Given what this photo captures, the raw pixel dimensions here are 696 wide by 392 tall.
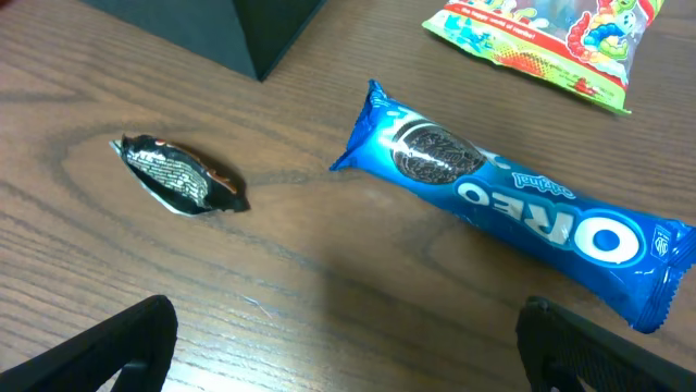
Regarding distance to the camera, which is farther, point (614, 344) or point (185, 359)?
point (185, 359)

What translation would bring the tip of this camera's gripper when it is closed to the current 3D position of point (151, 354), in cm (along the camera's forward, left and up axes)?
(-1.0, 4.7, -0.4)

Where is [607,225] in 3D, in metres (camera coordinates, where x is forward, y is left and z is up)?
(0.163, -0.123, -0.015)

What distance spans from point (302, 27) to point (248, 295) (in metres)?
0.195

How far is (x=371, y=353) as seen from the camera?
0.183 meters

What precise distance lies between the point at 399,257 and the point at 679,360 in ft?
0.498

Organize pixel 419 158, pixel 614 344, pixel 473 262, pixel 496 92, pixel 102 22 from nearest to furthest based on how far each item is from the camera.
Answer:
pixel 614 344
pixel 419 158
pixel 473 262
pixel 496 92
pixel 102 22

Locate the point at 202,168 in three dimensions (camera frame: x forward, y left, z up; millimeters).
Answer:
(190, 77, 14)

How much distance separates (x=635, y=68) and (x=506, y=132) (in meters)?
0.117

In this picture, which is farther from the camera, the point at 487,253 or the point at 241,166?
the point at 241,166

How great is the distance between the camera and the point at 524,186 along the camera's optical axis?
16.9 cm

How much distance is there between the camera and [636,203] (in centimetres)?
21.4

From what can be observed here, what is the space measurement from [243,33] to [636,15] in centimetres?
25.9

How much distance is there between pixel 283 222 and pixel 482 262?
0.385ft

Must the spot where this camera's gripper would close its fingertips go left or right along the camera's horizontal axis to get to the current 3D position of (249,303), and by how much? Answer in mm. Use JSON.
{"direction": "left", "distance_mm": 52}

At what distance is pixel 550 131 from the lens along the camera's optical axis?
233 millimetres

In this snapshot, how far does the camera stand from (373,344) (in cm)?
18.5

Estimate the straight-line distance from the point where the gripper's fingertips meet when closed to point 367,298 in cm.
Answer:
10.2

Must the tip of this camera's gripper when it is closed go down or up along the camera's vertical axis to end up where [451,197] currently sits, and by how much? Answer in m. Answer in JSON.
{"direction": "up", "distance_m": 0.033}

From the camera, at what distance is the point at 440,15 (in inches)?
9.63

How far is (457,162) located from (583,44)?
141mm

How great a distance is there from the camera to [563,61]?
22.6cm

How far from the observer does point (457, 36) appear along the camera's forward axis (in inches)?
9.52

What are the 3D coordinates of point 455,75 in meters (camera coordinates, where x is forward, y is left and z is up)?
(0.250, -0.078, 0.084)

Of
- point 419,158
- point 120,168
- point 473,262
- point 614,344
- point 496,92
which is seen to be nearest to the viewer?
point 614,344

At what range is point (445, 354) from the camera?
18.3 centimetres

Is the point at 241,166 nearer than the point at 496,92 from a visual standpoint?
Yes
